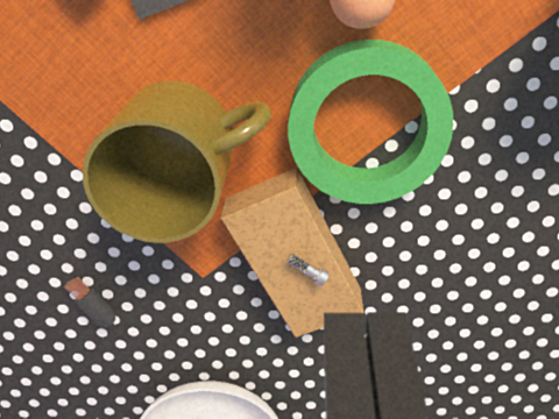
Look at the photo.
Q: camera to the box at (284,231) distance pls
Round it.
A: Approximately 16 in
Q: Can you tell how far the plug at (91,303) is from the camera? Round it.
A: Approximately 19 in
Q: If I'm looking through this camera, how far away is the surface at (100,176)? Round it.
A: Approximately 15 in
